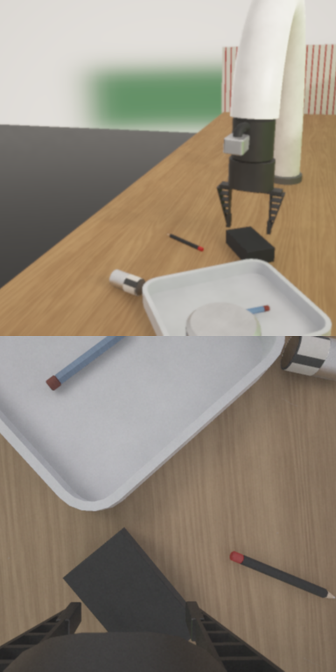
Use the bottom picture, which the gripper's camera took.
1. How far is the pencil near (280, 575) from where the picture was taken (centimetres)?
About 19.8 centimetres.
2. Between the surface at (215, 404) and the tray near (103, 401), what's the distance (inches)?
It comes to 3.4 inches.
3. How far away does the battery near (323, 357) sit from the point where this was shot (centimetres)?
It's about 18.5 centimetres away.
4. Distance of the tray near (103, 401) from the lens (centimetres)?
The camera is 19.2 centimetres from the tray near (103, 401).
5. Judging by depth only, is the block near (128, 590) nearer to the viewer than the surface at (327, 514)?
yep
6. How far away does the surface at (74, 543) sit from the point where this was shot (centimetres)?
Estimated at 19.2 centimetres.
